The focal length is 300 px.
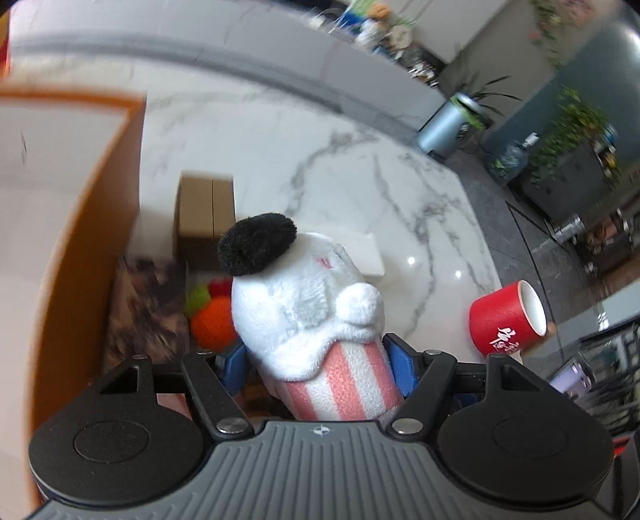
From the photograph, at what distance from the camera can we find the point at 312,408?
11.9 cm

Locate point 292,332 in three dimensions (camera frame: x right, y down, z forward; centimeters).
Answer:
(-1.2, 2.8, 12.6)

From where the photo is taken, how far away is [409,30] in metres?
1.308

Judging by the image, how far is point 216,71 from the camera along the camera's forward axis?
3.641 ft

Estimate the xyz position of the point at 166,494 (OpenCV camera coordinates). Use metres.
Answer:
(-0.027, 0.039, 0.035)

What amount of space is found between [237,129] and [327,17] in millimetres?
1582

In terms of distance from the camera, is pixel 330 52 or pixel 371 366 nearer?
pixel 371 366

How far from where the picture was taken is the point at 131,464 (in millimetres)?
39

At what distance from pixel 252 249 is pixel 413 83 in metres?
1.808

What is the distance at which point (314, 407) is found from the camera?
11.8cm

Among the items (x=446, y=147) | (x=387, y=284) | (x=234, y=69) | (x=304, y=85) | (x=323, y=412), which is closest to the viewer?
(x=323, y=412)

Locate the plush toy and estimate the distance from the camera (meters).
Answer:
(308, 312), 0.128 meters

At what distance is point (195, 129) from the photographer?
31.6 centimetres

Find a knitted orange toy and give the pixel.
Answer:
[214,324]

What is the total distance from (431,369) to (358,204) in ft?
1.040

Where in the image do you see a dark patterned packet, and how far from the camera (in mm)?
[144, 308], 180 mm

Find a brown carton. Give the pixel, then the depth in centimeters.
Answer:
(206, 212), 20.4 centimeters

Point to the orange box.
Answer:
(92, 240)

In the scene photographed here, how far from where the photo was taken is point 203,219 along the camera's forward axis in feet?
0.657

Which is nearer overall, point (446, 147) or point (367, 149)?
point (367, 149)

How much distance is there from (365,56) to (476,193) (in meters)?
1.138

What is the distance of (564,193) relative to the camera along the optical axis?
7.220 feet
